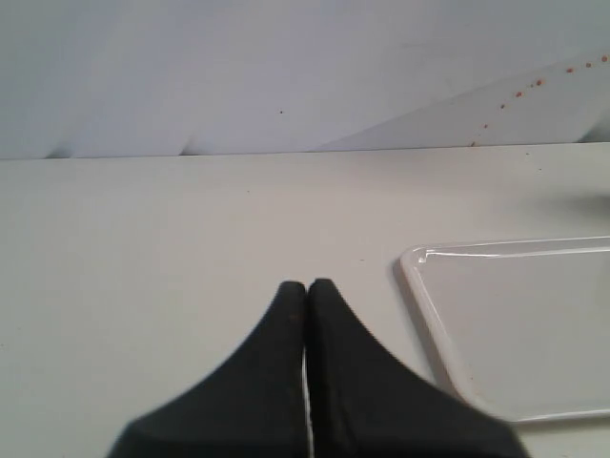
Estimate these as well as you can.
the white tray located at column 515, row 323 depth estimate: 36.2 cm
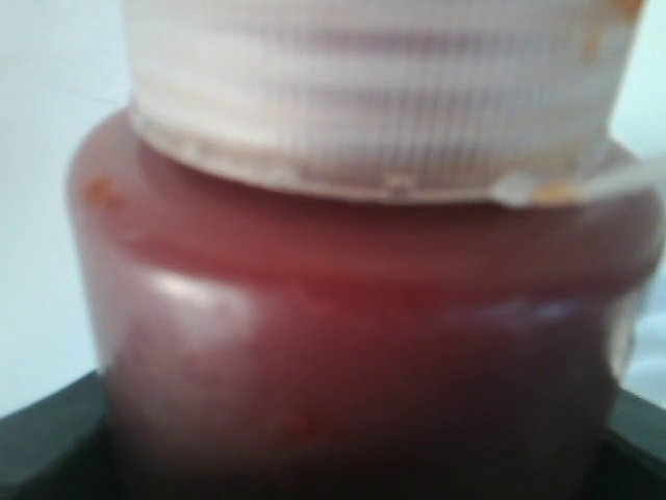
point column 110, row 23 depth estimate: 30.9 cm
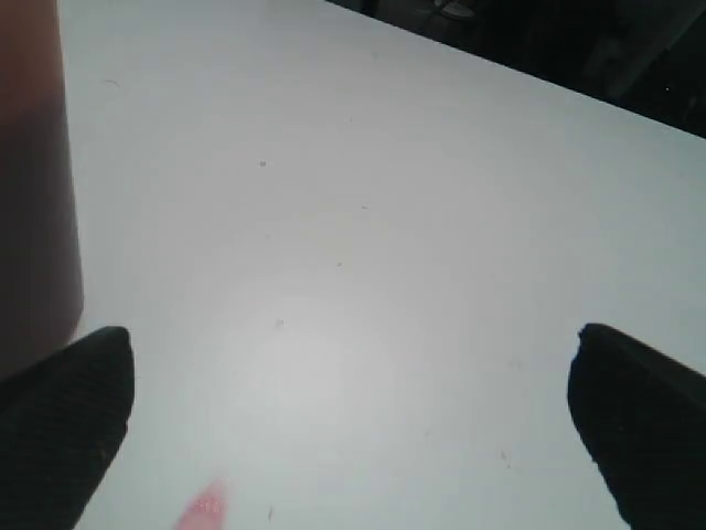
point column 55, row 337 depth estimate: 17.5 cm
